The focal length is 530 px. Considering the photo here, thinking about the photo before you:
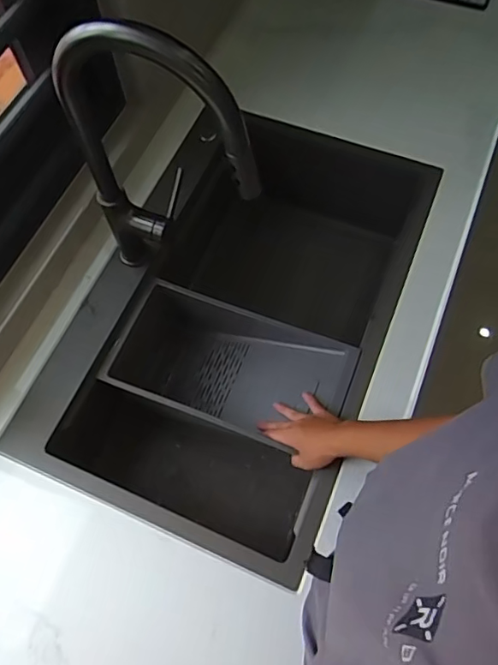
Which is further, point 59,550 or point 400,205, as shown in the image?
point 400,205

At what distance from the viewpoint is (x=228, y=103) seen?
53.7 cm

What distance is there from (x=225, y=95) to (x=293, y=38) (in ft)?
3.04

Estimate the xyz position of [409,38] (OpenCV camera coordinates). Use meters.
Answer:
(0.396, -0.726, 1.310)

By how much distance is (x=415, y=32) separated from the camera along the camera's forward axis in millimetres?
1292

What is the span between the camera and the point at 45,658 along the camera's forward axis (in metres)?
0.67

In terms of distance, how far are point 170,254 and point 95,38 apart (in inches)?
22.54

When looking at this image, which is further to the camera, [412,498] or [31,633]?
[31,633]

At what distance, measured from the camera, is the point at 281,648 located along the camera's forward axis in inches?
26.58

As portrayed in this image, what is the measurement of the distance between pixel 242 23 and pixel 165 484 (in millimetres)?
1076

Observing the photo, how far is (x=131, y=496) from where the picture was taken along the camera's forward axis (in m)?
0.75

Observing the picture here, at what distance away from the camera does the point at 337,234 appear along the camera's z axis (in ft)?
3.77

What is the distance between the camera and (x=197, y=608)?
692 mm

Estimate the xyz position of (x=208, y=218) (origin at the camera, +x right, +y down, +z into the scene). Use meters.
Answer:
(-0.081, -0.227, 1.054)

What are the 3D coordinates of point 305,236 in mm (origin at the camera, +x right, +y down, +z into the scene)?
(119, -201, 1117)

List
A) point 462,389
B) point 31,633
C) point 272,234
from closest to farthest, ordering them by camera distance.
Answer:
1. point 31,633
2. point 272,234
3. point 462,389

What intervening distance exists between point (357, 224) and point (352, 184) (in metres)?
0.13

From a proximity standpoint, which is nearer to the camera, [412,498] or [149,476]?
[412,498]

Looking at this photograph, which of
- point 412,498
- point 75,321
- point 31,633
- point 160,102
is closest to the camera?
point 412,498

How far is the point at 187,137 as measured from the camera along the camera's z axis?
1.04m

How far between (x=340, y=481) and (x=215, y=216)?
573 millimetres

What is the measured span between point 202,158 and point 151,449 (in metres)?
0.58

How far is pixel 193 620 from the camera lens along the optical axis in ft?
2.25
